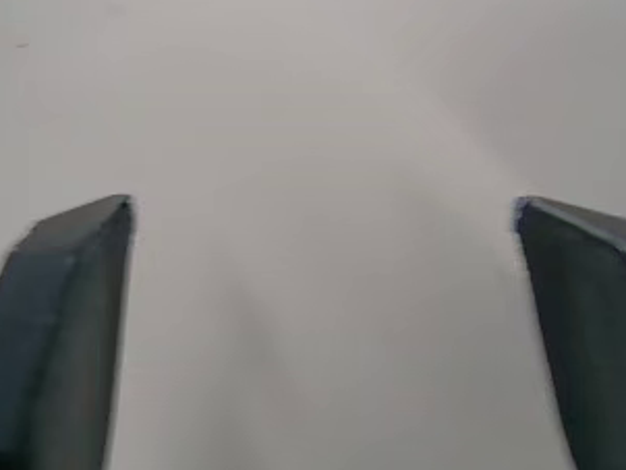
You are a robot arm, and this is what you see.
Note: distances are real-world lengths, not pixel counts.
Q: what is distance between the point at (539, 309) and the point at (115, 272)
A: 4.9 centimeters.
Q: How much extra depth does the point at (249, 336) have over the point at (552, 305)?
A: 4.3 centimeters.
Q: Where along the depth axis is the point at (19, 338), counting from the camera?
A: 6.5 centimeters.
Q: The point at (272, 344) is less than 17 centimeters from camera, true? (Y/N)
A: Y.
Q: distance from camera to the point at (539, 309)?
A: 9.6 centimeters.
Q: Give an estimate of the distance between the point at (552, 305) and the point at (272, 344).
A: 5.4 centimeters.
